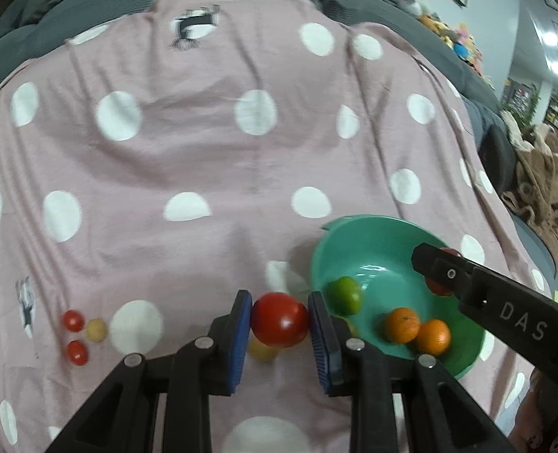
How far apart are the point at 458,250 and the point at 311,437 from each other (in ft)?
1.324

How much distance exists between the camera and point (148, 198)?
0.310 metres

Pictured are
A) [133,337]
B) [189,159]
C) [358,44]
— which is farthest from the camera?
[358,44]

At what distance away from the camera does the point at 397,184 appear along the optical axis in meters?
0.416

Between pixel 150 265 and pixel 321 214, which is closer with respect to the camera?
pixel 150 265

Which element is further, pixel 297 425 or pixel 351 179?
pixel 351 179

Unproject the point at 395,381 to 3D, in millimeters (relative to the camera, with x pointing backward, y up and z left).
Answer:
(-59, -50, -38)

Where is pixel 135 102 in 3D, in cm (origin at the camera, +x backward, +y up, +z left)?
(-24.0, 16.4, 18.7)

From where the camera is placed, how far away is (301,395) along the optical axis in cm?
17.1

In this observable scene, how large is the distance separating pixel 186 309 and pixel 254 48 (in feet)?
1.177

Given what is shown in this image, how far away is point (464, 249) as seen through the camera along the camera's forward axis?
357 mm

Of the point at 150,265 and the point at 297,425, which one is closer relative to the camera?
the point at 297,425

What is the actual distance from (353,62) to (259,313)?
49.9 centimetres

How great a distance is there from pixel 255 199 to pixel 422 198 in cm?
31.4

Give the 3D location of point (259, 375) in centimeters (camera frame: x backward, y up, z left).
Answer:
(-19.0, -13.7, 1.8)

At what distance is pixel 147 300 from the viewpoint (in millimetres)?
242

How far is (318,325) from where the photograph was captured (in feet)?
0.290

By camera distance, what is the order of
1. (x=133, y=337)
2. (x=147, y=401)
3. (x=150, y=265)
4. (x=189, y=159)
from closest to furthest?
(x=147, y=401), (x=133, y=337), (x=150, y=265), (x=189, y=159)

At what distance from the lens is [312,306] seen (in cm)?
10.3

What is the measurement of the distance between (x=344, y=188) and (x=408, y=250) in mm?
185

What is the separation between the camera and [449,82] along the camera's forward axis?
0.489 metres

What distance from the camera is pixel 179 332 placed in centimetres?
21.9

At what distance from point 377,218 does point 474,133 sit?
0.747 meters
